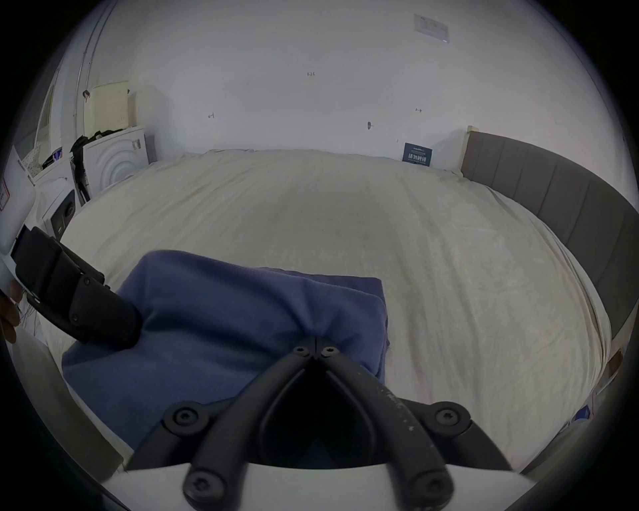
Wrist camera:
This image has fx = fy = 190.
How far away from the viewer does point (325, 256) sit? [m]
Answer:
around 0.203 meters
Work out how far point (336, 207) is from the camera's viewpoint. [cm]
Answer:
around 29.6 centimeters
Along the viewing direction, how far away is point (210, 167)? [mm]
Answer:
around 527 millimeters
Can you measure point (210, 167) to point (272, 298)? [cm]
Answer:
around 62.5 centimeters
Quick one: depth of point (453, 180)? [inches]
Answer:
around 23.7 inches
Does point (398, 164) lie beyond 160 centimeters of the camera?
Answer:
no
